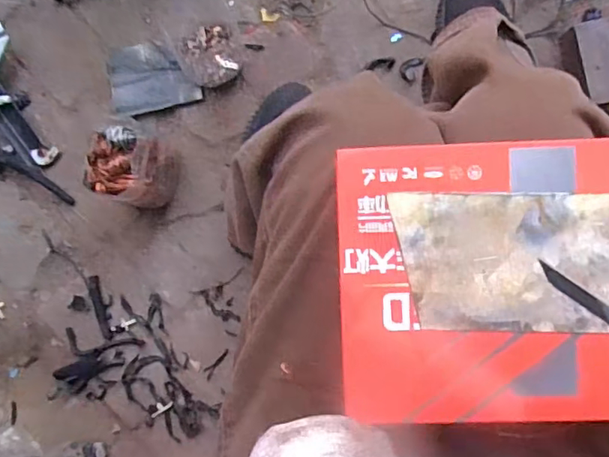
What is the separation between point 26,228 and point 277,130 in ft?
2.13

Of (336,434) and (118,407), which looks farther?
(118,407)

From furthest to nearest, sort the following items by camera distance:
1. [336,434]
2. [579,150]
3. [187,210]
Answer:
[187,210]
[579,150]
[336,434]

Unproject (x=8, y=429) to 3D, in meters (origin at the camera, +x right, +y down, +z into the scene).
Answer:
(-0.463, 0.315, 0.862)

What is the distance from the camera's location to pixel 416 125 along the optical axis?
1.222 feet

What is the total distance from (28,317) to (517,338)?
80.3 centimetres

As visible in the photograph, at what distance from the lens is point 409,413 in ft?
0.97

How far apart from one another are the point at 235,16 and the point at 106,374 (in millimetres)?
588

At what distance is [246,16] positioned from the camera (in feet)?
2.78

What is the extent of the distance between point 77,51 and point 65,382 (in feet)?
1.71

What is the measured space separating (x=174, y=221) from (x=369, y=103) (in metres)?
0.54

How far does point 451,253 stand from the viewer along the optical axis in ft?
0.96

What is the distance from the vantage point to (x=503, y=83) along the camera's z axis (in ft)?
1.24

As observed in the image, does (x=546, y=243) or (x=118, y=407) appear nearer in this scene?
(x=546, y=243)

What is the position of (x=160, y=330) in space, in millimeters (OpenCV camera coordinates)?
(-222, 158, 851)

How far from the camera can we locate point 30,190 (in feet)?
2.87

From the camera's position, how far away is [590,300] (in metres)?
0.29

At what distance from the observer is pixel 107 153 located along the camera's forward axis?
0.72 m

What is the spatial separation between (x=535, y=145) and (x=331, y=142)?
128mm

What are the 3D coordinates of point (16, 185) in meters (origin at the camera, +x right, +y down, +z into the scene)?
(-0.460, -0.068, 0.880)

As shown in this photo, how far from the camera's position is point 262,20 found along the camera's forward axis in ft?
2.77

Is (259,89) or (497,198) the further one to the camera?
(259,89)

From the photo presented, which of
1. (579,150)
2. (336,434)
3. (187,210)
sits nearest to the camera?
(336,434)
